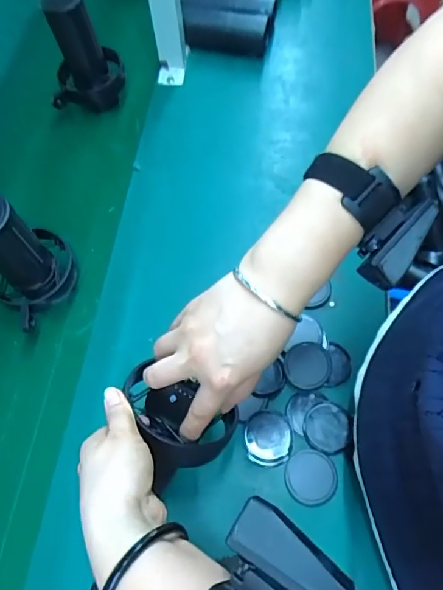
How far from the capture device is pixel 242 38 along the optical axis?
773mm

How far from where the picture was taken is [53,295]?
1.787 feet

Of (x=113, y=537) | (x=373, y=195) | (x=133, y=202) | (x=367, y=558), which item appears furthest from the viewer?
(x=133, y=202)

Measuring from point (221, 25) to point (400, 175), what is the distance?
0.59m

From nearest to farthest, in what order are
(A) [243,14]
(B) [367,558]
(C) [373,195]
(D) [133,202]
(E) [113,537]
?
(E) [113,537] < (C) [373,195] < (B) [367,558] < (D) [133,202] < (A) [243,14]

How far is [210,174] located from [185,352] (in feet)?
1.32

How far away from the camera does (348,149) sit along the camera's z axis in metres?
0.32

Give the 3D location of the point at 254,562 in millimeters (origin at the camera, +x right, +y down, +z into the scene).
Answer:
(18, 143, 253)

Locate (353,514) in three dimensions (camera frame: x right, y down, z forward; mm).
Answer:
(130, 216, 463)

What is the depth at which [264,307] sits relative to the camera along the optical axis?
0.32 meters

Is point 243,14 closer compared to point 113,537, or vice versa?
point 113,537

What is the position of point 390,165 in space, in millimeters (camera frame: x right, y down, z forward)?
(113, -86, 310)

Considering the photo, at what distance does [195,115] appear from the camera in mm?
695

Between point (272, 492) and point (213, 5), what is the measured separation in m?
0.75

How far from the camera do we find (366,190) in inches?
12.16

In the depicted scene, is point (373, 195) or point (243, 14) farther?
point (243, 14)

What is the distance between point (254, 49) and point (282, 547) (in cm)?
76.0

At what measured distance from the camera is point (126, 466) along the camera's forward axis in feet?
1.00

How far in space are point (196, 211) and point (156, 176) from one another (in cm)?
7.6

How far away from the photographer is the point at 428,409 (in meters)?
0.27

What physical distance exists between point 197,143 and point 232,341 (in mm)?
442

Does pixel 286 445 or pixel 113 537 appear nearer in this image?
pixel 113 537

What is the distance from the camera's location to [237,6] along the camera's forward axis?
0.77 m
